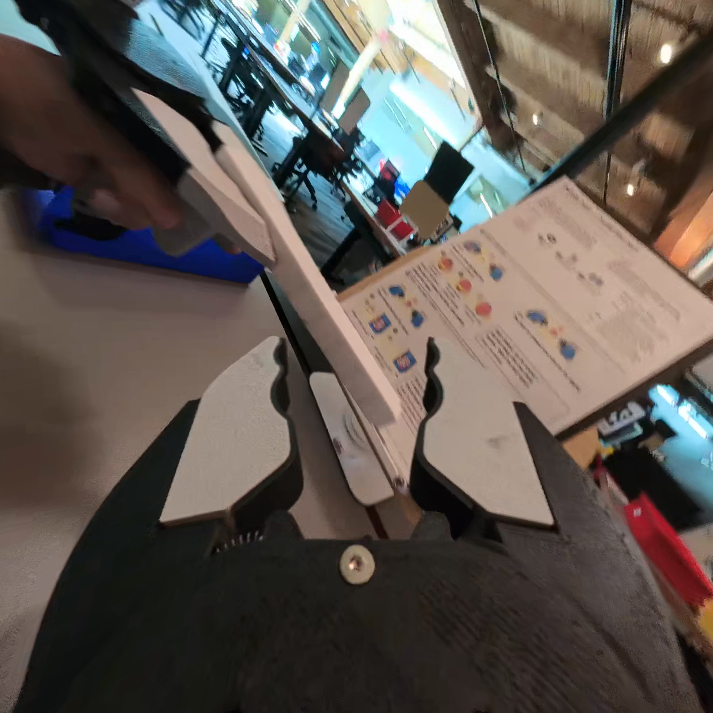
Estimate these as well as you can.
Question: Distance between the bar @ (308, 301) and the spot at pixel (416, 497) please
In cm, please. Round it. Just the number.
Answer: 13

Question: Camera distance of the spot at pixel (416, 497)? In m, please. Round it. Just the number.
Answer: 0.08

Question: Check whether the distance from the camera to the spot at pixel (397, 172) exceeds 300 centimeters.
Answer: Yes

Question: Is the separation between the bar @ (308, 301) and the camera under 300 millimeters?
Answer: Yes

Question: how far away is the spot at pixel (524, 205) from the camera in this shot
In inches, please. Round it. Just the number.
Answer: 18

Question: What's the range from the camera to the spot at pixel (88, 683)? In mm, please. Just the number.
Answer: 39

